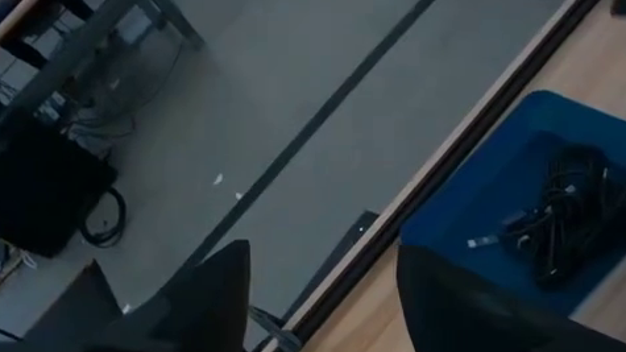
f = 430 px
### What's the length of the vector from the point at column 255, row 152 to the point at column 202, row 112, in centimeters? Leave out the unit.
55.2

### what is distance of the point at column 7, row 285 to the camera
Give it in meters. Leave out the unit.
2.398

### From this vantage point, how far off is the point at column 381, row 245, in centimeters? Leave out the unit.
58.0

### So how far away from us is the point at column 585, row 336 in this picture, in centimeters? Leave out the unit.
6.3

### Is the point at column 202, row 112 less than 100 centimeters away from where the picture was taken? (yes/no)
no

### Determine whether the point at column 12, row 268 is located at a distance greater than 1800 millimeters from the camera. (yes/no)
yes

